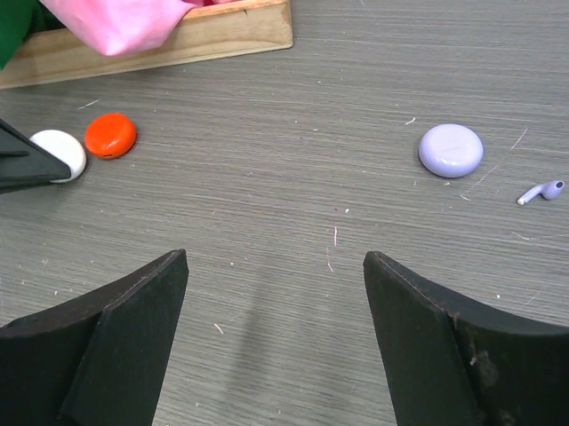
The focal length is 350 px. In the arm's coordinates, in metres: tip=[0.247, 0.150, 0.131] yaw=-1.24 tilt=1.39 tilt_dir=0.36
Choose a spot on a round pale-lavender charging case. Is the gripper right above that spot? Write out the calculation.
Round pale-lavender charging case: pixel (451, 150)
Spot straight below the gripper: (298, 322)
Error right in the picture ~ 0.129 m
Error up in the picture ~ 0.127 m
Picture right, in the arm's axes = (cos(yaw), sin(yaw)) = (cos(-1.24), sin(-1.24)) = (0.325, -0.946)
Picture up, in the arm's axes = (-sin(yaw), cos(yaw)) = (0.946, 0.325)
Move = error right * picture right + error up * picture up = 0.129 * (0.325, -0.946) + 0.127 * (0.946, 0.325) = (0.162, -0.081) m
Goal = tip + move = (0.247, 0.150) + (0.162, -0.081) = (0.409, 0.069) m
Length of the move = sqrt(0.162**2 + (-0.081)**2) = 0.181 m
Lined up (within 0.02 m)? 0.181 >= 0.02, so no
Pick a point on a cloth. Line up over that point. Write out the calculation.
Cloth: pixel (117, 27)
Spot straight below the gripper: (298, 322)
Error right in the picture ~ -0.155 m
Error up in the picture ~ 0.256 m
Picture right, in the arm's axes = (cos(yaw), sin(yaw)) = (cos(-1.24), sin(-1.24)) = (0.325, -0.946)
Picture up, in the arm's axes = (-sin(yaw), cos(yaw)) = (0.946, 0.325)
Move = error right * picture right + error up * picture up = -0.155 * (0.325, -0.946) + 0.256 * (0.946, 0.325) = (0.192, 0.230) m
Goal = tip + move = (0.247, 0.150) + (0.192, 0.230) = (0.439, 0.380) m
Length of the move = sqrt(0.192**2 + 0.230**2) = 0.300 m
Lined up before the move (within 0.02 m)? 0.300 >= 0.02, so no
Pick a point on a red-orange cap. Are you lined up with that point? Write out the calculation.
Red-orange cap: pixel (111, 133)
Spot straight below the gripper: (298, 322)
Error right in the picture ~ -0.172 m
Error up in the picture ~ 0.175 m
Picture right, in the arm's axes = (cos(yaw), sin(yaw)) = (cos(-1.24), sin(-1.24)) = (0.325, -0.946)
Picture up, in the arm's axes = (-sin(yaw), cos(yaw)) = (0.946, 0.325)
Move = error right * picture right + error up * picture up = -0.172 * (0.325, -0.946) + 0.175 * (0.946, 0.325) = (0.110, 0.220) m
Goal = tip + move = (0.247, 0.150) + (0.110, 0.220) = (0.357, 0.370) m
Length of the move = sqrt(0.110**2 + 0.220**2) = 0.246 m
Lined up (within 0.02 m)? 0.246 >= 0.02, so no
